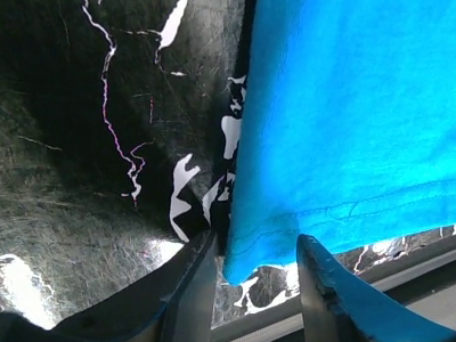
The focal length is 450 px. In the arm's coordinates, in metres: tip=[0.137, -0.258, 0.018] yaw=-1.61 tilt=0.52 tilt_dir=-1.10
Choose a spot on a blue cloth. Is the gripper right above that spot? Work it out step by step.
Blue cloth: at (436, 81)
Spot straight below the gripper: (251, 239)
Error right in the picture ≈ 0.073 m
Error up in the picture ≈ 0.044 m
Picture right, in the arm's axes = (cos(yaw), sin(yaw)) = (cos(-1.61), sin(-1.61)) = (-0.039, -0.999)
Picture up, in the arm's axes = (-sin(yaw), cos(yaw)) = (0.999, -0.039)
Move = error right × picture right + error up × picture up = 0.073 × (-0.039, -0.999) + 0.044 × (0.999, -0.039) = (0.041, -0.075) m
Target = tip + move = (0.137, -0.258) + (0.041, -0.075) = (0.178, -0.333) m
Distance to move = √(0.041² + (-0.075)²) = 0.085 m
Lined up (within 0.02 m)? 0.085 ≥ 0.02, so no
